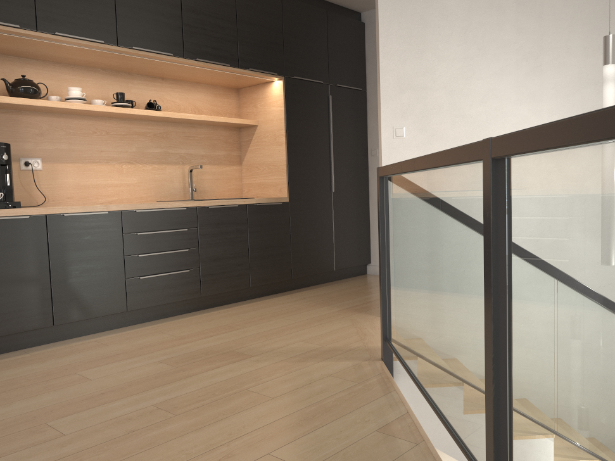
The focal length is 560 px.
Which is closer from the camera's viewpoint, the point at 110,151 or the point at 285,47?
the point at 110,151

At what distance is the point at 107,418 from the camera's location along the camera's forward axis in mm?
2271

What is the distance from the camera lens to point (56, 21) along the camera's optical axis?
11.3 ft

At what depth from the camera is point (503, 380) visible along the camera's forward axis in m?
1.35

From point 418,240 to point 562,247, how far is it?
3.62ft

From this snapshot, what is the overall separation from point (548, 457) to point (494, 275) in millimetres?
410

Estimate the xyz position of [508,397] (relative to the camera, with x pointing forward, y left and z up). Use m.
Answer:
(1.31, -0.47, -0.39)

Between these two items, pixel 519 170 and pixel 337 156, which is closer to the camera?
pixel 519 170

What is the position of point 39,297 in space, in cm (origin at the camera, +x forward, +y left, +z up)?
(340, 162, -41)

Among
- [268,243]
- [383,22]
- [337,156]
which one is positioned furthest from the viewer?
[337,156]

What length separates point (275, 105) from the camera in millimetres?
4979

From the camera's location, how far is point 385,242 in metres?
2.87

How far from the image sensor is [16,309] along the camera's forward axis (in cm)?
331

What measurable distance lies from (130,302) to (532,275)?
126 inches

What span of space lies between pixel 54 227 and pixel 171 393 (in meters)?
1.52

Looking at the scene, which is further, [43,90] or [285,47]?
[285,47]

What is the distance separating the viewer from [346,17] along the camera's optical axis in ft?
18.1

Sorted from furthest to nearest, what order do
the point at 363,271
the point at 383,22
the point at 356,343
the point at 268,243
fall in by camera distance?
the point at 363,271 > the point at 268,243 > the point at 383,22 > the point at 356,343

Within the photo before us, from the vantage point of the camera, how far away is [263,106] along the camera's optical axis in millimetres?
5077

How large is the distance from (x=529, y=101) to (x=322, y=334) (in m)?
2.12

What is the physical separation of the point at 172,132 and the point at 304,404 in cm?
309

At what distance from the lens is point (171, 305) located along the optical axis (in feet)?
13.6

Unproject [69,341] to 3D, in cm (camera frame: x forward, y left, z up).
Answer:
(355, 150, -70)
